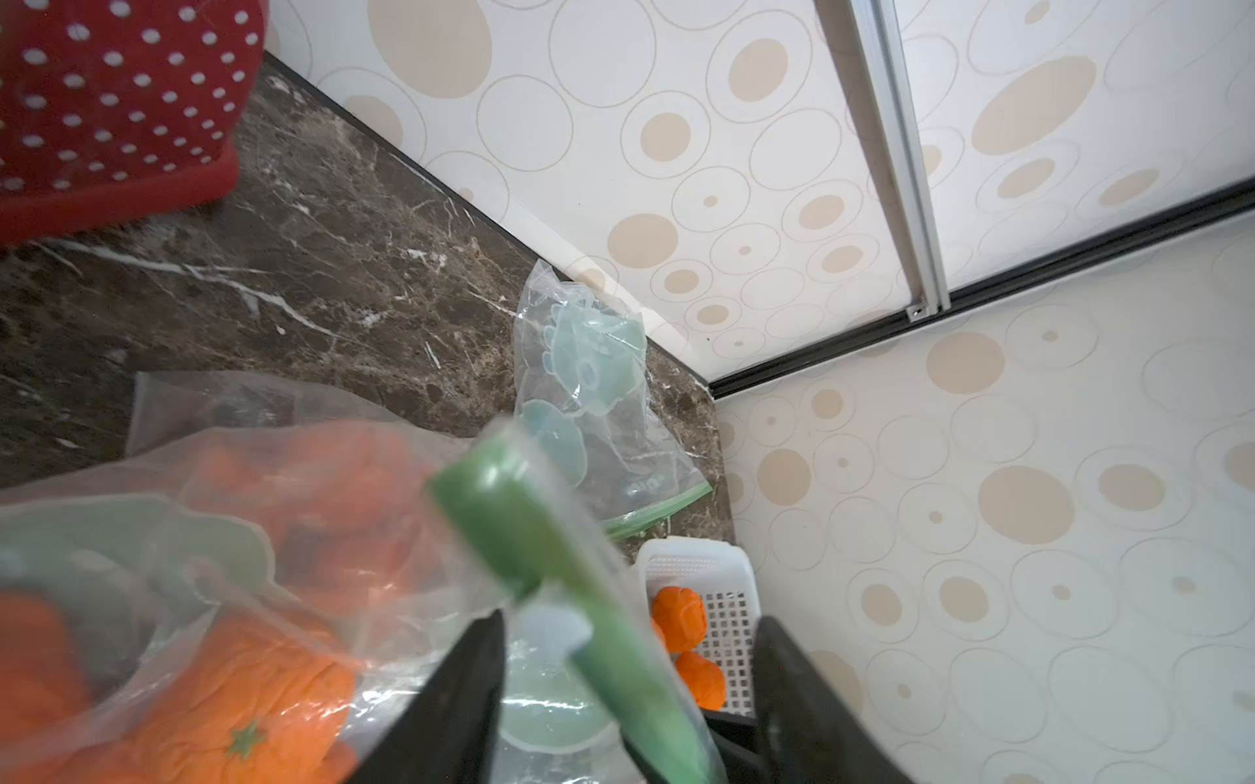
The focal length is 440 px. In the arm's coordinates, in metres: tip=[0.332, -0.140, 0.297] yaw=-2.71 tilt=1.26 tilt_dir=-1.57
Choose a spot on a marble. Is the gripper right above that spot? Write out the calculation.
Marble: at (342, 276)
Spot straight below the gripper: (217, 672)
Offset right in the picture ≈ -0.025 m (measured in the arm's xy plane; from this camera angle, the point appears right of the landing spot)
Offset up in the picture ≈ 0.265 m
Picture right, in the arm's axes = (cos(yaw), sin(yaw)) = (cos(-2.71), sin(-2.71)) = (-0.908, -0.418)
Picture up, in the arm's axes = (-sin(yaw), cos(yaw)) = (0.418, -0.908)
Move = offset right × picture right + offset up × picture up = -0.025 × (-0.908, -0.418) + 0.265 × (0.418, -0.908) = (0.133, -0.230) m
New position = tip + move = (0.332, -0.140) + (0.133, -0.230) = (0.465, -0.370) m
Length of the move = √(0.133² + (-0.230)²) = 0.266 m
Lined up (within 0.02 m)? 0.266 ≥ 0.02, so no
